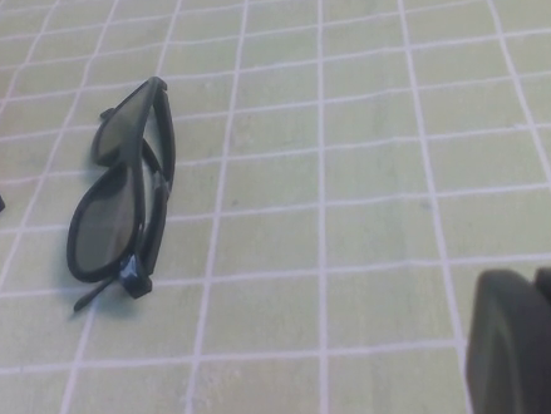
camera depth of point (492, 23)	45cm
camera depth of point (37, 340)	32cm
camera depth of point (438, 380)	28cm
camera depth of point (137, 343)	31cm
camera depth of point (272, 230)	35cm
camera depth of point (339, 405)	28cm
